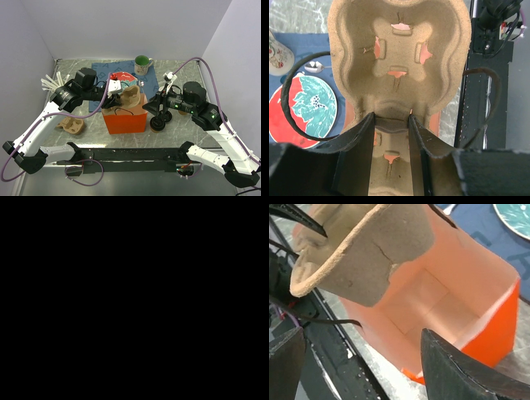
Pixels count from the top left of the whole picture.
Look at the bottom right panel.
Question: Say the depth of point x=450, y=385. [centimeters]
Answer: about 9.5 centimeters

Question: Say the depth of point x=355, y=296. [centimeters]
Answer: about 16.7 centimeters

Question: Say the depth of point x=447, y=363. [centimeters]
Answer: about 10.0 centimeters

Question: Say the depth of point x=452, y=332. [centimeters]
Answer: about 48.2 centimeters

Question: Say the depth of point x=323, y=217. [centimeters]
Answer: about 22.7 centimeters

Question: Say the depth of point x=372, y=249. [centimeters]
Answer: about 15.6 centimeters

